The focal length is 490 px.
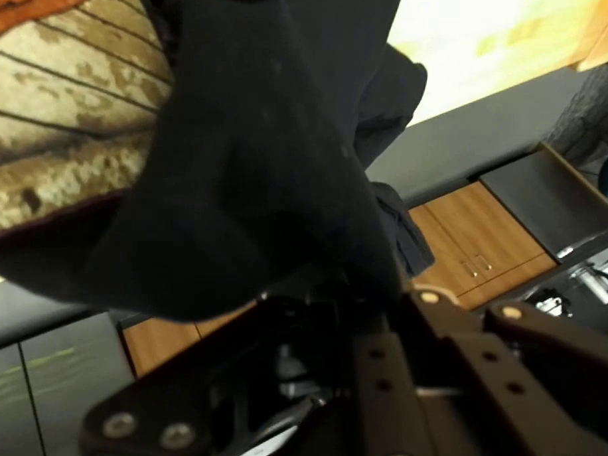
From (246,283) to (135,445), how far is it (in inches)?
2.36

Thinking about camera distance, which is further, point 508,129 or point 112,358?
point 508,129

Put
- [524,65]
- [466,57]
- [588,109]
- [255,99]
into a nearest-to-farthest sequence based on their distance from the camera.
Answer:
[255,99]
[466,57]
[524,65]
[588,109]

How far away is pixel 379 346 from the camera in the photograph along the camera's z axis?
0.326 feet

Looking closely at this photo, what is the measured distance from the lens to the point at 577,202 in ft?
9.045

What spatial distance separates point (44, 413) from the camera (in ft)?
6.426

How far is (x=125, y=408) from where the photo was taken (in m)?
0.084

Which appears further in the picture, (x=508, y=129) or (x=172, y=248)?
(x=508, y=129)

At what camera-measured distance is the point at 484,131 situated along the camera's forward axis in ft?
8.817

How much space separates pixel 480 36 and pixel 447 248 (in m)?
2.203

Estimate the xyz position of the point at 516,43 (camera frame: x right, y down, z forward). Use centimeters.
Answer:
(23.1, -20.2, 54.3)

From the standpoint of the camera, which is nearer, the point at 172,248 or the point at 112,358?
the point at 172,248

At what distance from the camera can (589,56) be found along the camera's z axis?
0.652 metres

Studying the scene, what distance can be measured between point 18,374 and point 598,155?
3490mm

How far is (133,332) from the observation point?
92.26 inches

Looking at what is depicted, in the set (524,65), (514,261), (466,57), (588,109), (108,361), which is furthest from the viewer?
(588,109)

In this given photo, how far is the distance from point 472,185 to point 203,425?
2912mm

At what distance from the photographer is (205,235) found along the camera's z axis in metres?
0.128

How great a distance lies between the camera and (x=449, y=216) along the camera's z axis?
2717 millimetres

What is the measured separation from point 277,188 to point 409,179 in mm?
2654

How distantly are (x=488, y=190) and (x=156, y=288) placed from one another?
9.502ft

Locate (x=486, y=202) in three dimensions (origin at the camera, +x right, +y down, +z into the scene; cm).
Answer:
(100.6, -14.1, 274.9)

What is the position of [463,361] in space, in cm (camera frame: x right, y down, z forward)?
(3.1, 2.6, 9.7)
